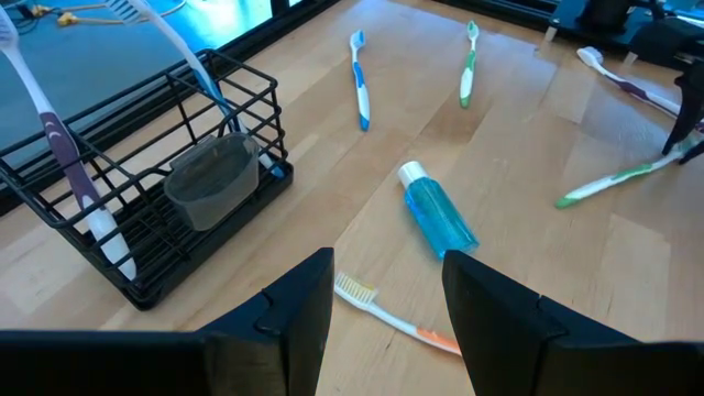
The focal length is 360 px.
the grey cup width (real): 62mm
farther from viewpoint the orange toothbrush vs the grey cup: The orange toothbrush
